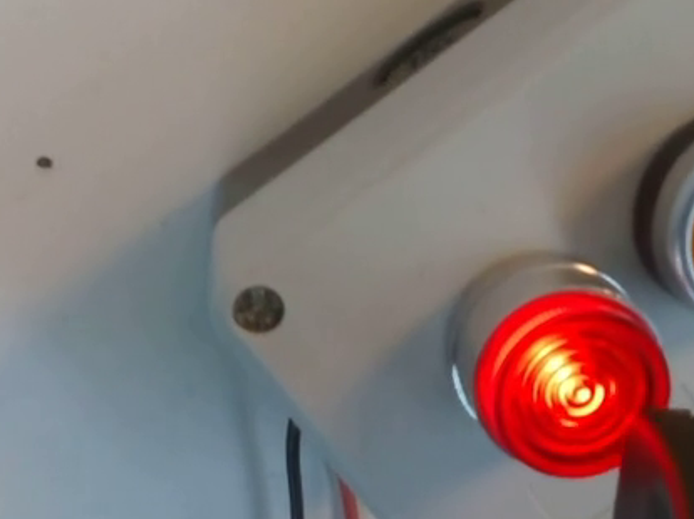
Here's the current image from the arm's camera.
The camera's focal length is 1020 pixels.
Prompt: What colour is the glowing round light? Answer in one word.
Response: Red

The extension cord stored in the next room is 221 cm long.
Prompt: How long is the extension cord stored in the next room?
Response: 221 cm

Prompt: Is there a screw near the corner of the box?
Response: Yes, there is.

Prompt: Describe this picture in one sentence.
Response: A close-up shows the corner of a pale box with a round, glowing light on it, set against a plain surface.

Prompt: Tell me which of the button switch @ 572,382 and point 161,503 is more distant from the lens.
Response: point 161,503

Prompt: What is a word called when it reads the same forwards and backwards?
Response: It is called a palindrome.

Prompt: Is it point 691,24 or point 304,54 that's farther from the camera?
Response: point 304,54

